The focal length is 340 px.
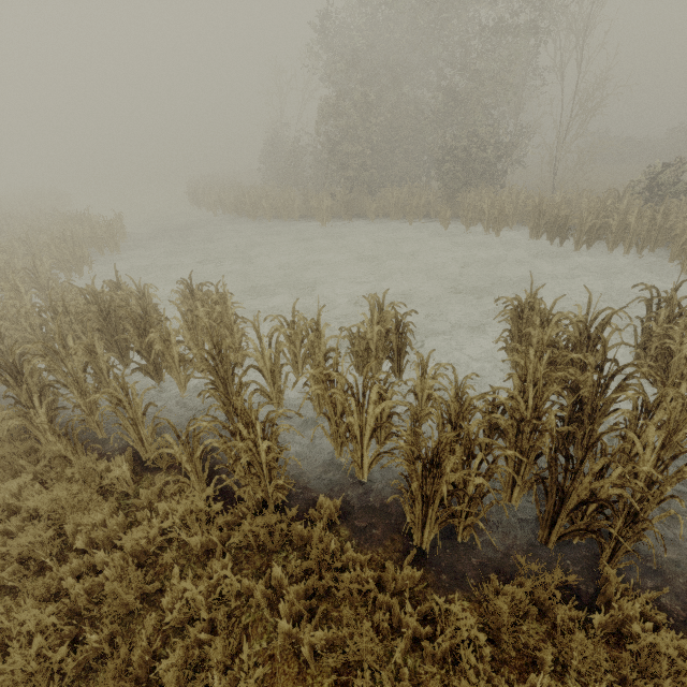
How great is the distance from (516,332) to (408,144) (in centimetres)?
2190

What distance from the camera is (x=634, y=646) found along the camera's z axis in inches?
115

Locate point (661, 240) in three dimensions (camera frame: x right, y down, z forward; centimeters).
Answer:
(1176, -379, 1269)

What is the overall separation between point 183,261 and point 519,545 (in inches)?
657

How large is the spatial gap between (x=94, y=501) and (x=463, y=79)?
26.3 metres

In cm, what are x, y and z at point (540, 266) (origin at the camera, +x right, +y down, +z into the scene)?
(714, -278, 1245)

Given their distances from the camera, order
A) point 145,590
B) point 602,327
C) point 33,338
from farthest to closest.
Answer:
point 33,338 > point 602,327 > point 145,590

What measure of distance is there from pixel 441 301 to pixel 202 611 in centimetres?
926

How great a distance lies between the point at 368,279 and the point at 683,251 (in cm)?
1067

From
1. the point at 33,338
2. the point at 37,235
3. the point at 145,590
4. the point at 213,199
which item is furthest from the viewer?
the point at 213,199

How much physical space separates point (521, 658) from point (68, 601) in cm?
460

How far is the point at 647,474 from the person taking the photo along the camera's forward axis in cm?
340

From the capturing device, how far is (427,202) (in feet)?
65.2

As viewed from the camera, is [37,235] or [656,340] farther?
[37,235]

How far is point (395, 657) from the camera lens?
3051mm

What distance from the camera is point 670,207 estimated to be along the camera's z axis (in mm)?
12039

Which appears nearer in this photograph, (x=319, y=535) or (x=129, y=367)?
(x=319, y=535)

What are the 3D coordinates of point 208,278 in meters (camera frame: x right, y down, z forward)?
(-5.45, -2.63, 13.91)

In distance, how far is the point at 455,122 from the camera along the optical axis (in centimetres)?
2022

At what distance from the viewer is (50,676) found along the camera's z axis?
10.9 ft

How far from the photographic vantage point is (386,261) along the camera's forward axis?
14.3 m

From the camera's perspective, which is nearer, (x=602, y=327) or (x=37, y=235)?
(x=602, y=327)

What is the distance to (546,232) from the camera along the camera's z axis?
48.4ft
